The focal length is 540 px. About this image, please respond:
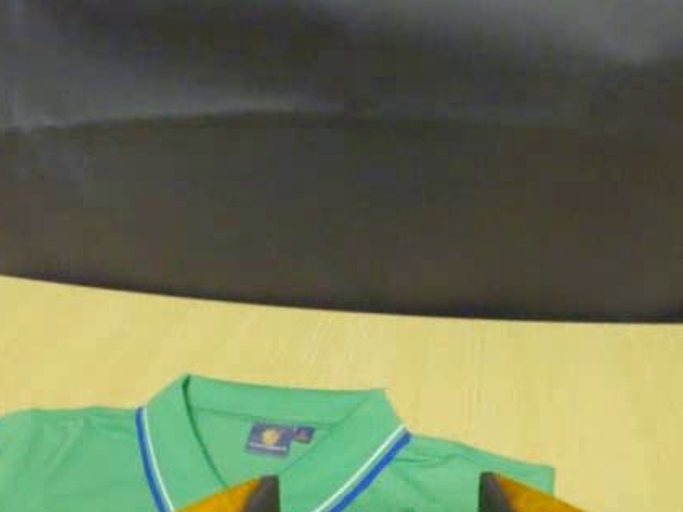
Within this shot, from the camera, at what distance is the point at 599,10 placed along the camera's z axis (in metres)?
0.27

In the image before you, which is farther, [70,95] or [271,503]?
[70,95]

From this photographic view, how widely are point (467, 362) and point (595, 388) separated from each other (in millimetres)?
98

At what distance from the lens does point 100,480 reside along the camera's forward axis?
0.894 feet

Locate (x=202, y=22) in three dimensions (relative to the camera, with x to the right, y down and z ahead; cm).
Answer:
(-10.1, -18.9, 33.0)

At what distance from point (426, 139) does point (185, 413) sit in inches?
10.42

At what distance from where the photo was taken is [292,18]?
318 mm

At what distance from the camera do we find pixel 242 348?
39.7cm

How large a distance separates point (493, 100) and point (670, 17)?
0.14 meters

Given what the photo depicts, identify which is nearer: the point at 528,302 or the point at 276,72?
the point at 276,72

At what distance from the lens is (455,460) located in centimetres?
28.5

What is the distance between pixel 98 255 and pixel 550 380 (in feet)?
1.37

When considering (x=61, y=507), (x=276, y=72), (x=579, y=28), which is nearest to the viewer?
(x=61, y=507)

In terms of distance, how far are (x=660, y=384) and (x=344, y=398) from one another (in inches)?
9.16

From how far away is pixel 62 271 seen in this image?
1.606 ft

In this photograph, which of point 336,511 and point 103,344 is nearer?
point 336,511

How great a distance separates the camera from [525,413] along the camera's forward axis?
0.32 metres

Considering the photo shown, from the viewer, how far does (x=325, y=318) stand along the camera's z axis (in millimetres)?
426

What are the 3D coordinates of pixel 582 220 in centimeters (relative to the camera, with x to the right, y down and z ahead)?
(17.8, -3.0, 35.6)

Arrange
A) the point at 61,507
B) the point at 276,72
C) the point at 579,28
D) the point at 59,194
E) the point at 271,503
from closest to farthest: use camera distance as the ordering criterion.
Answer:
the point at 271,503
the point at 61,507
the point at 579,28
the point at 276,72
the point at 59,194

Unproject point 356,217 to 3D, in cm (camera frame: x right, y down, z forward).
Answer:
(1.1, -3.3, 39.4)

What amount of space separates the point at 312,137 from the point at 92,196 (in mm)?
216

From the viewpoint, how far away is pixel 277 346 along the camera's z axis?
399mm
